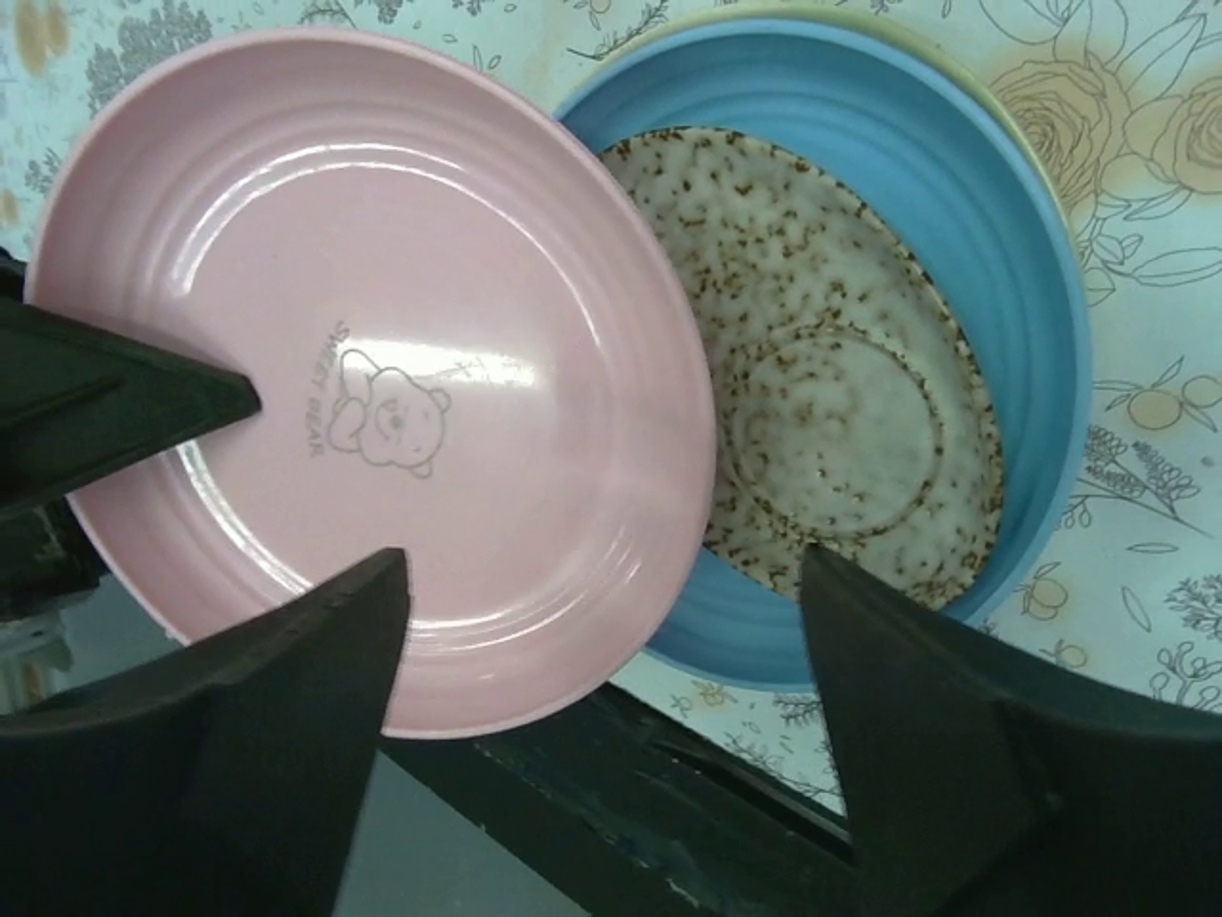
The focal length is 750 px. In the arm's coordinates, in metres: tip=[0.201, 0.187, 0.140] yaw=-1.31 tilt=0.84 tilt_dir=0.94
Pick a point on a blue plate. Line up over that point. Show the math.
Blue plate: at (825, 90)
Spot straight below the gripper: (806, 457)
Gap right in the picture ≈ 0.001 m
Gap up in the picture ≈ 0.104 m
Picture right, in the arm's axes = (cos(yaw), sin(yaw)) = (cos(-1.31), sin(-1.31)) = (0.258, -0.966)
Picture up, in the arm's axes = (-sin(yaw), cos(yaw)) = (0.966, 0.258)
Move = gap right · picture right + gap up · picture up = 0.001 · (0.258, -0.966) + 0.104 · (0.966, 0.258) = (0.101, 0.026) m
New position = tip + move = (0.201, 0.187) + (0.101, 0.026) = (0.302, 0.213) m
Distance to move = √(0.101² + 0.026²) = 0.104 m
Lined up already (within 0.02 m)? 0.104 ≥ 0.02, so no
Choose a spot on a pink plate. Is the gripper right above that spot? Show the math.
Pink plate: at (319, 211)
Spot straight below the gripper: (806, 457)
Gap right in the picture ≈ -0.111 m
Gap up in the picture ≈ 0.073 m
Picture right, in the arm's axes = (cos(yaw), sin(yaw)) = (cos(-1.31), sin(-1.31)) = (0.258, -0.966)
Picture up, in the arm's axes = (-sin(yaw), cos(yaw)) = (0.966, 0.258)
Move = gap right · picture right + gap up · picture up = -0.111 · (0.258, -0.966) + 0.073 · (0.966, 0.258) = (0.042, 0.126) m
New position = tip + move = (0.201, 0.187) + (0.042, 0.126) = (0.243, 0.313) m
Distance to move = √(0.042² + 0.126²) = 0.133 m
Lined up (within 0.02 m)? 0.133 ≥ 0.02, so no
